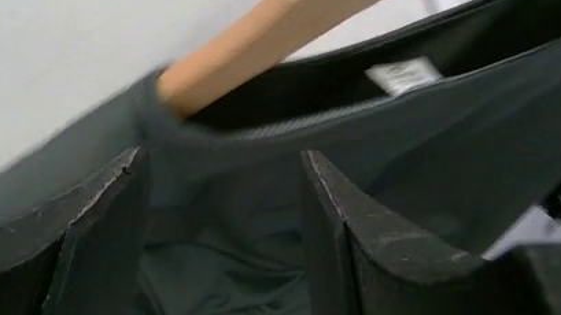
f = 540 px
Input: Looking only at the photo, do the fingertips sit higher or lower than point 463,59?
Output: The fingertips are lower in the photo.
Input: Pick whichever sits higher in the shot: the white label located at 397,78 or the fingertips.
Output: In the shot, the white label located at 397,78 appears higher than the fingertips.
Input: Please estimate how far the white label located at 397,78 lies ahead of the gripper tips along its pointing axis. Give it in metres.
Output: 0.070 metres ahead.
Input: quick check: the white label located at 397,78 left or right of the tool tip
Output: I'm going with right.
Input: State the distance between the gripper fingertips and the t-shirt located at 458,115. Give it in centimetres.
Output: That's about 14.1 centimetres.
